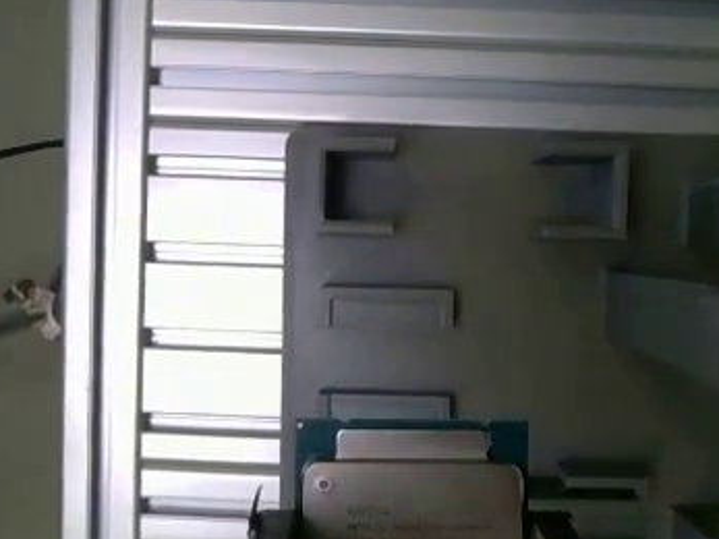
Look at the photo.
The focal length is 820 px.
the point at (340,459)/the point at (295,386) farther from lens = point at (295,386)
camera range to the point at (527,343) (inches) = 14
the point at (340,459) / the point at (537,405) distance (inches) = 9
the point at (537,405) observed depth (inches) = 15
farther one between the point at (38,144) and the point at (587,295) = point at (38,144)
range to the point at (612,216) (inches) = 13
